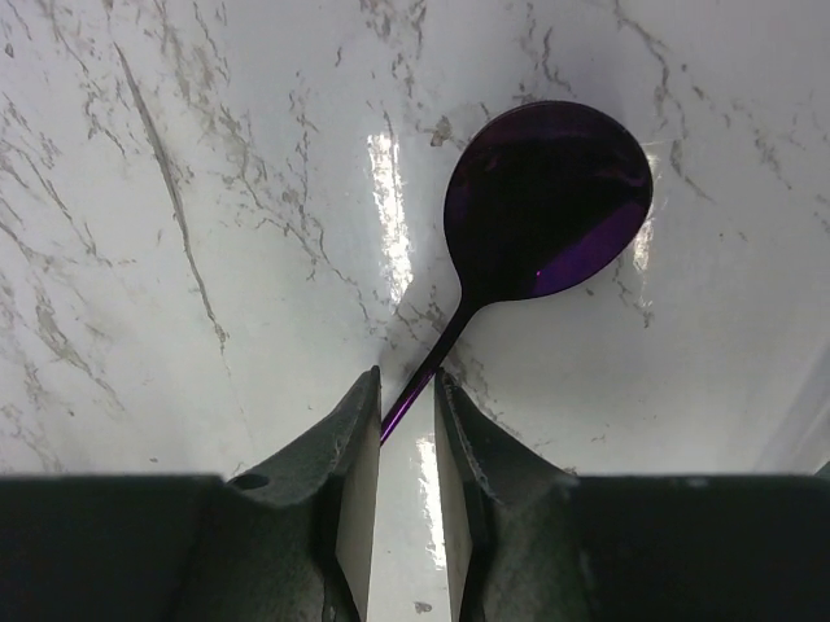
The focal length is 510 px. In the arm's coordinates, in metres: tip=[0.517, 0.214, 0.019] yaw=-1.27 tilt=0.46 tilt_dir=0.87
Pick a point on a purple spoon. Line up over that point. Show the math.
Purple spoon: pixel (549, 191)
Where the gripper would land: (410, 373)
Gap right in the picture ≈ 0.034 m
Gap up in the picture ≈ 0.060 m
Picture right, in the arm's axes = (cos(yaw), sin(yaw)) = (cos(-1.27), sin(-1.27)) = (0.296, -0.955)
Picture up, in the arm's axes = (-sin(yaw), cos(yaw)) = (0.955, 0.296)
Move = gap right × picture right + gap up × picture up = 0.034 × (0.296, -0.955) + 0.060 × (0.955, 0.296) = (0.067, -0.015) m
New position = tip + move = (0.517, 0.214) + (0.067, -0.015) = (0.584, 0.199) m
Length of the move = √(0.067² + (-0.015)²) = 0.069 m
Lined up before moving (within 0.02 m)? 0.069 ≥ 0.02, so no
